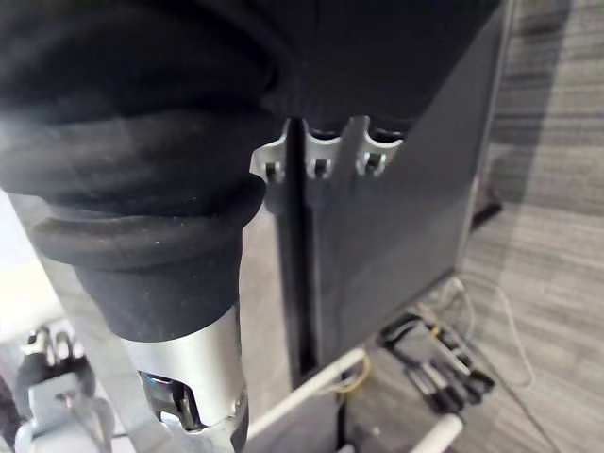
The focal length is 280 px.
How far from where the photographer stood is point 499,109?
1.807ft

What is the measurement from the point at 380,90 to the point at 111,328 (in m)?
0.08

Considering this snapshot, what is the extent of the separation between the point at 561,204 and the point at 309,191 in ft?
1.98

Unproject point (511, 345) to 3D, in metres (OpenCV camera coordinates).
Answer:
(0.522, 0.263, 0.683)

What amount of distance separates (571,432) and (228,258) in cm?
97.5

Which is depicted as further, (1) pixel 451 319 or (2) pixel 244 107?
(1) pixel 451 319

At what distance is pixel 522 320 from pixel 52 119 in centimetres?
84.4

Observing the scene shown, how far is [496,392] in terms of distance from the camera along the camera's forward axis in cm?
75.3

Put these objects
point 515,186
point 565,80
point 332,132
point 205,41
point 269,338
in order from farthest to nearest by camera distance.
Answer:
point 515,186 > point 565,80 > point 269,338 > point 332,132 > point 205,41

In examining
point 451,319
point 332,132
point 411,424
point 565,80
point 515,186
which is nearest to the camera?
point 332,132

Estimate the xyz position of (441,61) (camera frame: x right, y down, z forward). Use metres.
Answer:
(0.033, -0.039, 0.064)

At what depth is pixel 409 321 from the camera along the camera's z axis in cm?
85.6

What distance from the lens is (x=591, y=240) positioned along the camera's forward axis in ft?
1.67

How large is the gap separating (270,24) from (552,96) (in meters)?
0.66

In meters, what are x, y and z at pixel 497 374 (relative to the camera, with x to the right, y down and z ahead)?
(0.524, 0.357, 0.734)

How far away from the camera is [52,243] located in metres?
0.05

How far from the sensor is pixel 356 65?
61 millimetres

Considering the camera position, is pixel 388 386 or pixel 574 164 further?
pixel 388 386

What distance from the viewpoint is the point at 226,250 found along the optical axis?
0.06 meters

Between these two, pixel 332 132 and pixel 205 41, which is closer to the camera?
pixel 205 41

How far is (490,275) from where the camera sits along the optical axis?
2.197ft

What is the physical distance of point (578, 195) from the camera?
1.646 ft
